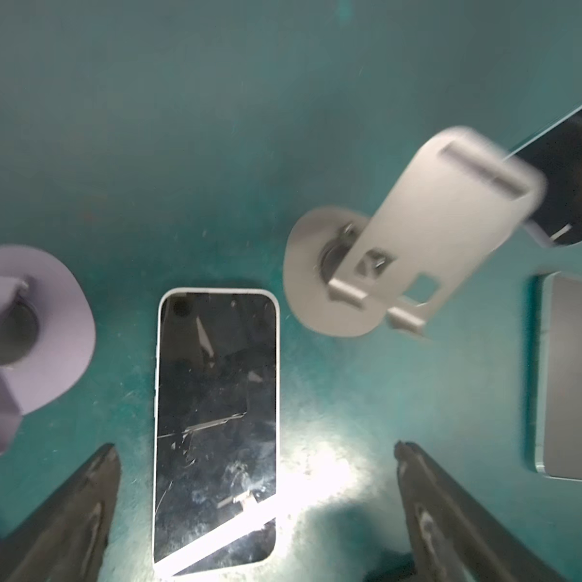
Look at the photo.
Q: Looking down the gripper's axis, how far ahead of the tips is the phone at [215, 465]? (Unit: cm)
A: 6.4 cm
Q: In the wrist camera, up or down from the end effector centerline, how far is the phone at [215, 465]? (Unit: cm)
A: Down by 9.0 cm
Q: Give me the side offset to the phone at [215, 465], measured from the fingertips. (Unit: cm)
A: Left by 2.5 cm
